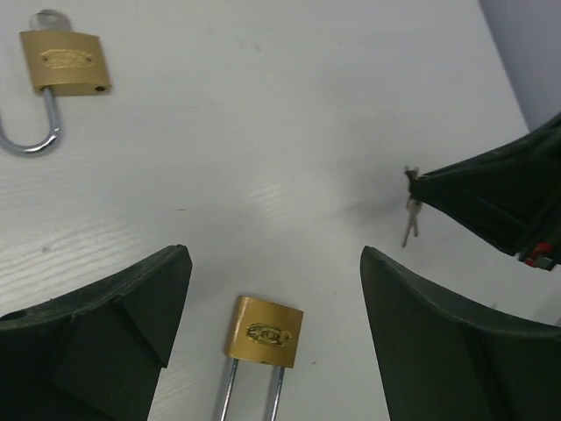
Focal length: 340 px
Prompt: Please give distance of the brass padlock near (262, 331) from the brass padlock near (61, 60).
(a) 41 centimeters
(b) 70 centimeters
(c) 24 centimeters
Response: c

